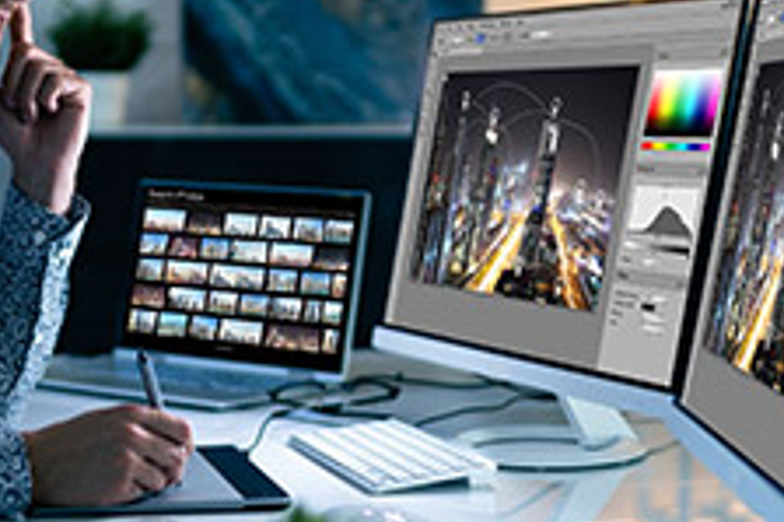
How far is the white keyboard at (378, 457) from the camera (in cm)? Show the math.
Endpoints: (285, 443), (495, 470)
Physical span: about 23.0 cm
Apparent span = sqrt((495 - 285)^2 + (470 - 443)^2) = 212 px
Focal length: about 1600 px
Distance from the camera = focal length * physical span / apparent span = 1600 * 23.0 / 212 = 173.6 cm
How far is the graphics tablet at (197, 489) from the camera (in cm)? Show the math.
Endpoints: (30, 511), (290, 497)
Physical span: about 25.7 cm
Apparent span = sqrt((290 - 30)^2 + (511 - 497)^2) = 260 px
Distance from the camera = focal length * physical span / apparent span = 1600 * 25.7 / 260 = 158.2 cm
